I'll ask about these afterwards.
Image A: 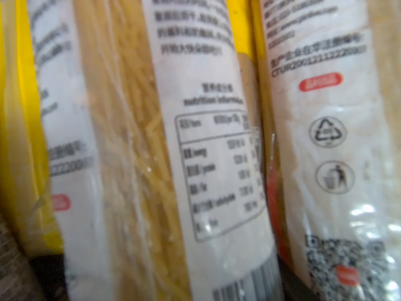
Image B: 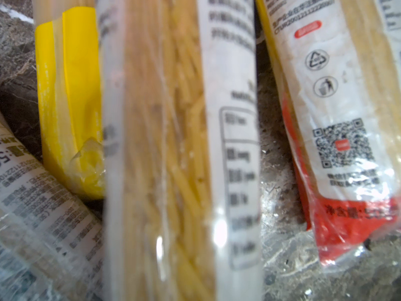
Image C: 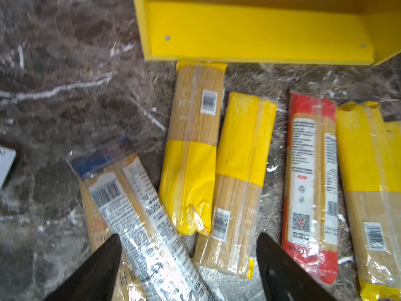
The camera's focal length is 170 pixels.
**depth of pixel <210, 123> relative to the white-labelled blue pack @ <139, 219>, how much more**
Depth difference is 0.066 metres.

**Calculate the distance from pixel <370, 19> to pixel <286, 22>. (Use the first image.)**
Estimated: 0.026 metres.

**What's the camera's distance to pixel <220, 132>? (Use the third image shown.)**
It's 0.297 metres away.

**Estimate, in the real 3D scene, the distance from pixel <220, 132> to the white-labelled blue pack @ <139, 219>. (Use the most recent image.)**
Straight line: 0.181 metres.

